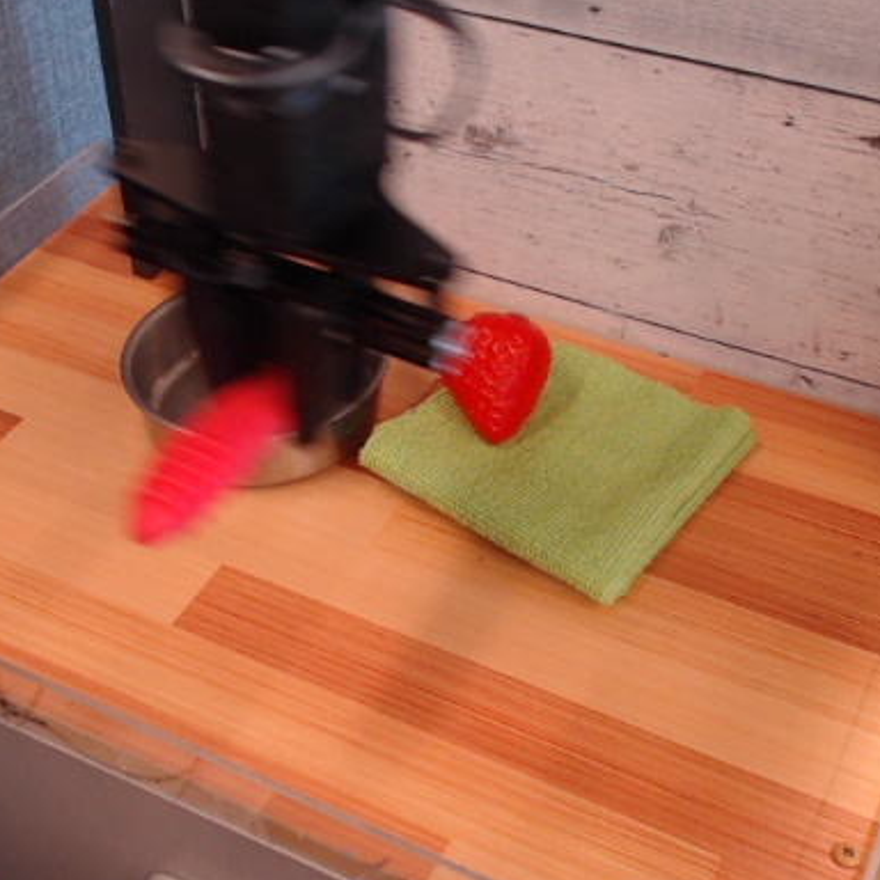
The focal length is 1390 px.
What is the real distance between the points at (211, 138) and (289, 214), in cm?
2.5
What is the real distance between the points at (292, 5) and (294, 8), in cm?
0.1
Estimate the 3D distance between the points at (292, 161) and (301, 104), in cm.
1.6
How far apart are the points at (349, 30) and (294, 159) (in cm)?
3.2
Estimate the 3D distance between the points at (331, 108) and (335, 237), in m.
0.03
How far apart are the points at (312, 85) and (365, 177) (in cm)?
4.8
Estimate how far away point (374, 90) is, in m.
0.34
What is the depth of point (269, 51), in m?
0.30
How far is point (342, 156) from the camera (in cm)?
33.4
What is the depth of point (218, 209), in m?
0.34
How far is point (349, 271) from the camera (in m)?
0.33
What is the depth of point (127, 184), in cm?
35.7
